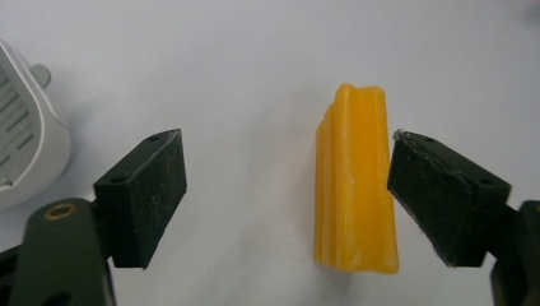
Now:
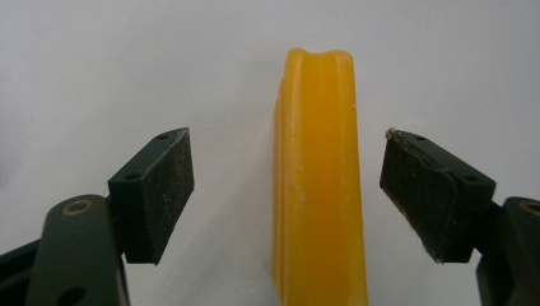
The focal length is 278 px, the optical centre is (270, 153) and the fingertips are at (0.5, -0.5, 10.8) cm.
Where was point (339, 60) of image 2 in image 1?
[375, 92]
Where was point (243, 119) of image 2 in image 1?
[292, 135]
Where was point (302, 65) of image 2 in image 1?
[349, 95]
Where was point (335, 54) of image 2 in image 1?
[372, 88]
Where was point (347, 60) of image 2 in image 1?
[380, 92]
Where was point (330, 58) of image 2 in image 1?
[369, 90]
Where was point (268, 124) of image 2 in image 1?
[312, 140]
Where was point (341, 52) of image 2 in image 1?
[377, 87]
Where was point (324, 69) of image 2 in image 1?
[364, 98]
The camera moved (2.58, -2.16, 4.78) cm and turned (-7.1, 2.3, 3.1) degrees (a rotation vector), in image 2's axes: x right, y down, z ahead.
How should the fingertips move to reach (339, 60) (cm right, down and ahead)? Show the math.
In image 1: (375, 92)
Lens distortion: small
Corrected for the turn = (375, 92) rotated by (7.1, -2.3, -3.1) degrees = (362, 50)
Parallax in x = 362 − 339 = 23 px
Pixels from centre = 362 − 270 = 92 px
Depth = (focal length × move right − pixels from centre × move ahead) ÷ parallax = (278 × 2.58 − 92 × 4.78) ÷ 23 = (717.24 − 439.76) ÷ 23 = 277.48 ÷ 23 = 12.1 cm
Right of the camera = (x − centre x) × depth ÷ focal length = (339 − 270) × 12.1 ÷ 278 = 3.0 cm
Down from the camera = (y − centre y) × depth ÷ focal length = (60 − 153) × 12.1 ÷ 278 = -4.0 cm
From the fingertips = (right, down, depth) − fingertips = (3.0, -4.0, 12.1) − (0.5, -0.5, 10.8) = (2.5, -3.5, 1.3) cm
Would closing now pinch that exact spot? no
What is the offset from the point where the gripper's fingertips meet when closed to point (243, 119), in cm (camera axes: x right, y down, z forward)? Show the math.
In image 1: (292, 135)
Lens distortion: small
Corrected for the turn = (292, 135) rotated by (7.1, -2.3, -3.1) degrees = (279, 99)
Parallax in x = 279 − 243 = 36 px
Pixels from centre = 279 − 270 = 9 px
Depth = (focal length × move right − pixels from centre × move ahead) ÷ parallax = (278 × 2.58 − 9 × 4.78) ÷ 36 = (717.24 − 43.02) ÷ 36 = 674.22 ÷ 36 = 18.7 cm
Right of the camera = (x − centre x) × depth ÷ focal length = (243 − 270) × 18.7 ÷ 278 = -1.8 cm
Down from the camera = (y − centre y) × depth ÷ focal length = (119 − 153) × 18.7 ÷ 278 = -2.3 cm
From the fingertips = (right, down, depth) − fingertips = (-1.8, -2.3, 18.7) − (0.5, -0.5, 10.8) = (-2.3, -1.8, 7.9) cm
Would closing now pinch that exact spot? no
